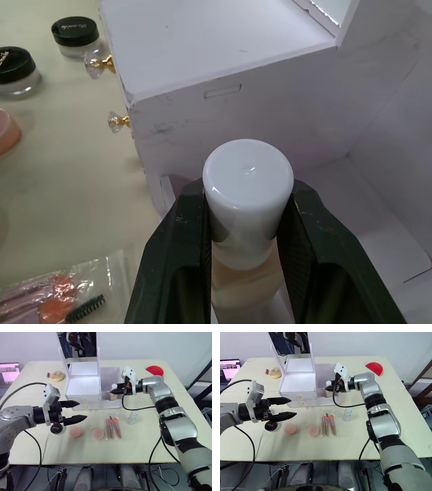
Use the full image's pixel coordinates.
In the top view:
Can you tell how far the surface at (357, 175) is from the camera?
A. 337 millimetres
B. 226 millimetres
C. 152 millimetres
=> B
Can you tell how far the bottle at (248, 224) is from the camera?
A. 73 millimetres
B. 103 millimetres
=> A
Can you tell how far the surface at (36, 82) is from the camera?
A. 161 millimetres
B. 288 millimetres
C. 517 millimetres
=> B
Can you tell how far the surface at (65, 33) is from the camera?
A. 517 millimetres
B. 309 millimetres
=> B
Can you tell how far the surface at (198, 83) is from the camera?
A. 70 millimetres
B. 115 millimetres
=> B
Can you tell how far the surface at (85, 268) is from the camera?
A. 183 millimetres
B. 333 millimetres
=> A
